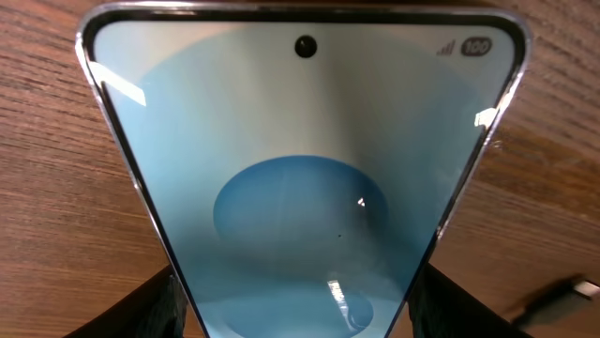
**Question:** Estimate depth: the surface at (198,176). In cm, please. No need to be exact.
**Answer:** 7 centimetres.

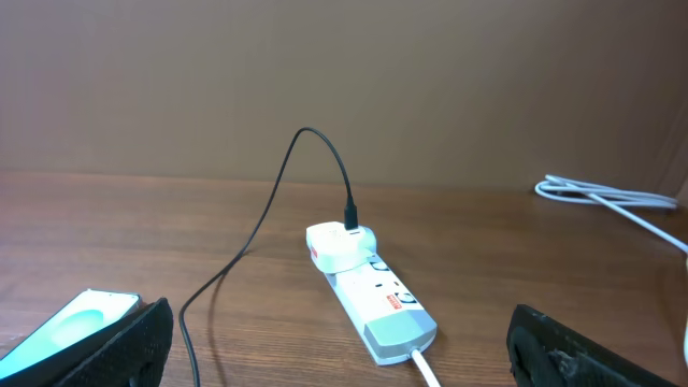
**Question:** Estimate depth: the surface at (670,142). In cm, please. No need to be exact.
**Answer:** 58 centimetres.

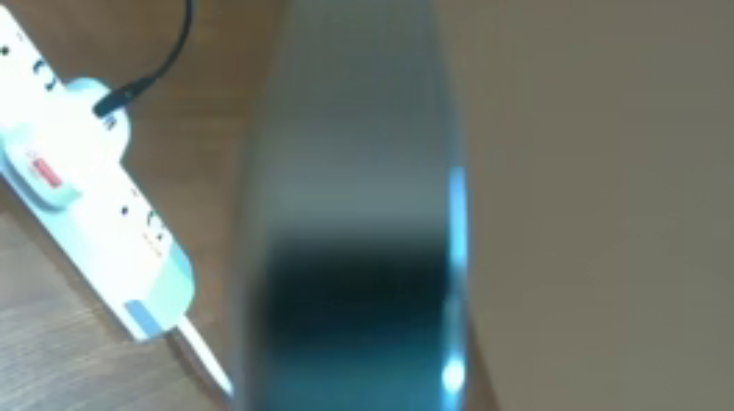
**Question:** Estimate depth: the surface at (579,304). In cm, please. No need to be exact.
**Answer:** 93 centimetres.

